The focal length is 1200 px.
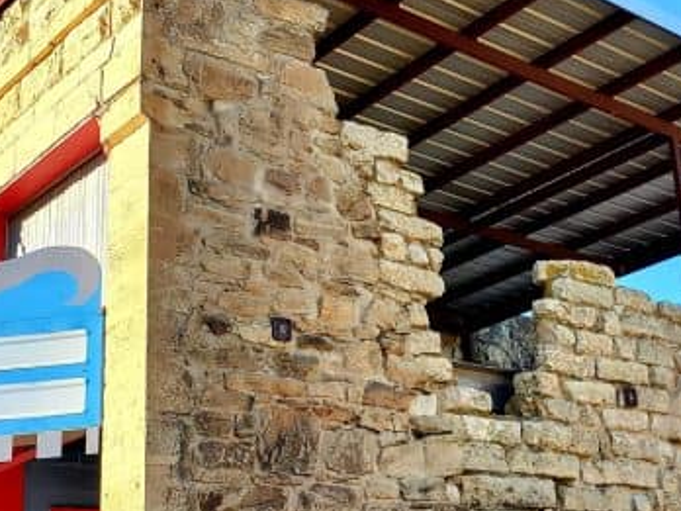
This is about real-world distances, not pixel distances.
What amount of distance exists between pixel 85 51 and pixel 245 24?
1.07m

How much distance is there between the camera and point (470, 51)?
9.91 meters

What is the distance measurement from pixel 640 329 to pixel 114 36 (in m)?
4.75

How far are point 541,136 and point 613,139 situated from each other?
2.45 ft

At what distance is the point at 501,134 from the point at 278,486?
5776mm

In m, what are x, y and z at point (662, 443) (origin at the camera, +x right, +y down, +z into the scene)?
(2.53, 1.47, 9.27)

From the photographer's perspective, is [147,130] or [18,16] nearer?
[147,130]

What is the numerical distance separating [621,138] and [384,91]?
8.43 feet

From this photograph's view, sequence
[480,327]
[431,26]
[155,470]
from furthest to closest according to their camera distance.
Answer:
1. [480,327]
2. [431,26]
3. [155,470]

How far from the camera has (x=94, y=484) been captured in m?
9.10

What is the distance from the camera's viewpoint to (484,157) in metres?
12.1

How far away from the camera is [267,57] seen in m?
7.85

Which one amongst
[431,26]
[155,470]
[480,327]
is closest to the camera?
[155,470]

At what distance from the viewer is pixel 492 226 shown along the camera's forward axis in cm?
1365

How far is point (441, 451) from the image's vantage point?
7.74 metres

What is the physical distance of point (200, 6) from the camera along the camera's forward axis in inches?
301

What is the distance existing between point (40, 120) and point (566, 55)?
4.49 metres

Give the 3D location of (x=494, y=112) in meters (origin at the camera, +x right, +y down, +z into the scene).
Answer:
(1.46, -1.35, 11.30)

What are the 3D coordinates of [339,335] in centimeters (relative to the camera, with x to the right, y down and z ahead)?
(0, 51, 755)

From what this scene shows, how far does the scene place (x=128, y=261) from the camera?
23.0 feet

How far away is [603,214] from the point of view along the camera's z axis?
44.7 feet

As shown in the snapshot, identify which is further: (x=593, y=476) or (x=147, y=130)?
(x=593, y=476)

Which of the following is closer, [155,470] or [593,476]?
[155,470]
